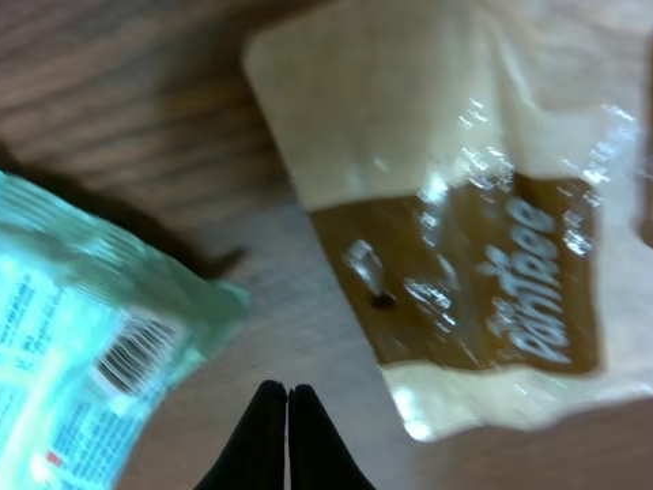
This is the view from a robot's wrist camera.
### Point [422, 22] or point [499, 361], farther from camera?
Point [499, 361]

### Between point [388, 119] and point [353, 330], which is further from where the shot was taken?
Point [353, 330]

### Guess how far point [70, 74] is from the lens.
0.099 m

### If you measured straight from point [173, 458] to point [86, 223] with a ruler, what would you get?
0.111 m

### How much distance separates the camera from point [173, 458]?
0.172 m

